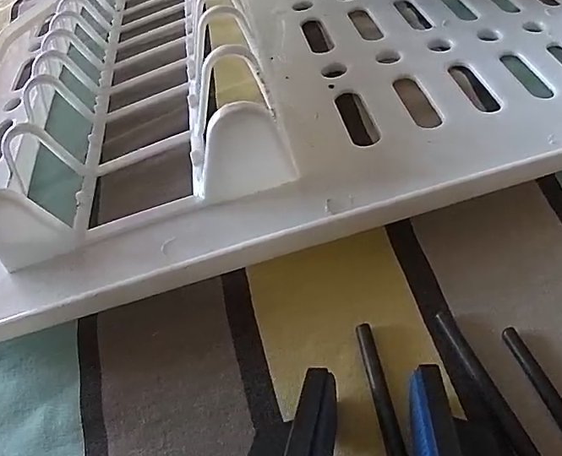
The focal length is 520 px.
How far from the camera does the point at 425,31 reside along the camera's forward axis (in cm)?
20.9

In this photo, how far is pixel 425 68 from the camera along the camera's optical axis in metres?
0.19

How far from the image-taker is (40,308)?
5.72 inches

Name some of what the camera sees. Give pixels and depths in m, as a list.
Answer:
- black stick (370,361): 0.131 m
- white rack (467,165): 0.150 m

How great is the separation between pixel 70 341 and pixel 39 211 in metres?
0.04

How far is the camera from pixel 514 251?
0.14m

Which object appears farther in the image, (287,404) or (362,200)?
(362,200)

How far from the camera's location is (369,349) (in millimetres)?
133

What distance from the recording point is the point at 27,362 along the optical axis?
15.5 centimetres

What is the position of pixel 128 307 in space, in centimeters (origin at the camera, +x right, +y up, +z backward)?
(-4.9, -2.4, -15.8)

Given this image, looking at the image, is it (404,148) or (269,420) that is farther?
(404,148)

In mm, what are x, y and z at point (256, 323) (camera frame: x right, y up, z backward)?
(-7, -27, -146)

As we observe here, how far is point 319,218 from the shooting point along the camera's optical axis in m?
0.15

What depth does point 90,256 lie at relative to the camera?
16.1 centimetres

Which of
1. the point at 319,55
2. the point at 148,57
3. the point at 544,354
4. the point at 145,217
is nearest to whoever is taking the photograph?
the point at 544,354

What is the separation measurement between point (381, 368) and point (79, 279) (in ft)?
0.32

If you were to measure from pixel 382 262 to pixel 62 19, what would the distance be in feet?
0.76

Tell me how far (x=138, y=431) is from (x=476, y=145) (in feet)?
0.44
